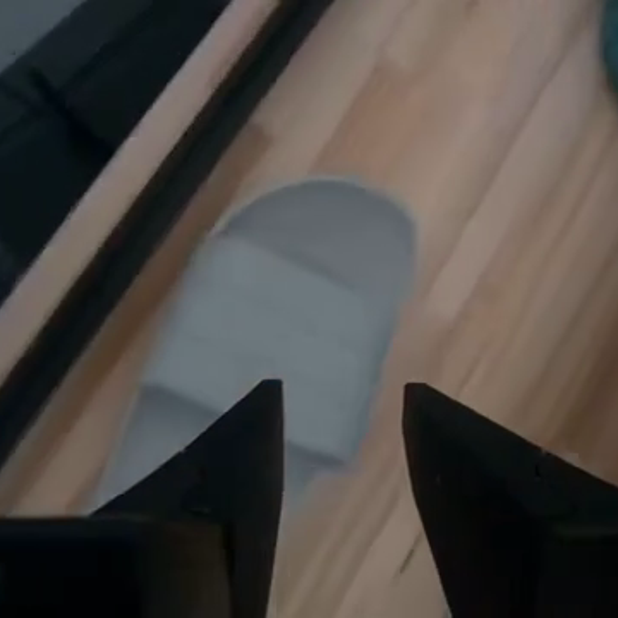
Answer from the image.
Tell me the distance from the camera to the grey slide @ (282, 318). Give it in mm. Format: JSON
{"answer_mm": 225}
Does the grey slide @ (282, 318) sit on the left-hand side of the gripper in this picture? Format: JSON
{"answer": true}
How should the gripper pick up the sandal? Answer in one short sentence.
Grip it by the wide strap or the edge of the sole and lift gently.
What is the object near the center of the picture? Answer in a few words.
A grey slide sandal
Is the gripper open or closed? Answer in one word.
Open
